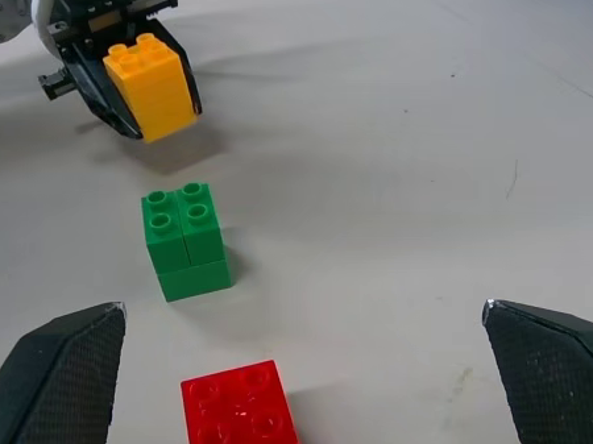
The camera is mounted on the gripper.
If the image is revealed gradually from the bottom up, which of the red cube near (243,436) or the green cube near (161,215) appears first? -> the red cube
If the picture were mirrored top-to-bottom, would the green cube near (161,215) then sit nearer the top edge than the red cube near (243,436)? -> no
